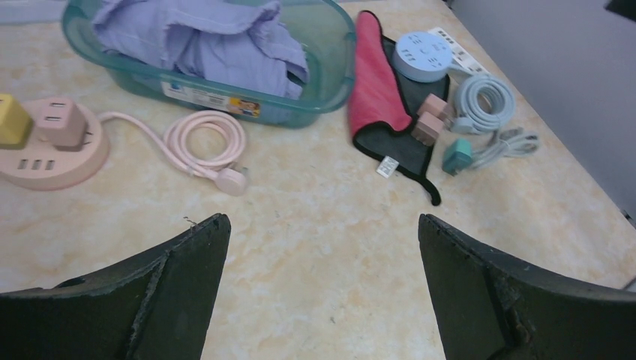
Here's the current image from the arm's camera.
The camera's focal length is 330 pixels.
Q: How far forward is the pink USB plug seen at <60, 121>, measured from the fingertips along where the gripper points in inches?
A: 6.8 inches
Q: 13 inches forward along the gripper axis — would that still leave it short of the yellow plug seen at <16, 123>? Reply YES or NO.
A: NO
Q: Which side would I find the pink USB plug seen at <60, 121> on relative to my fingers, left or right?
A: left
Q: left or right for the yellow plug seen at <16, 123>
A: left
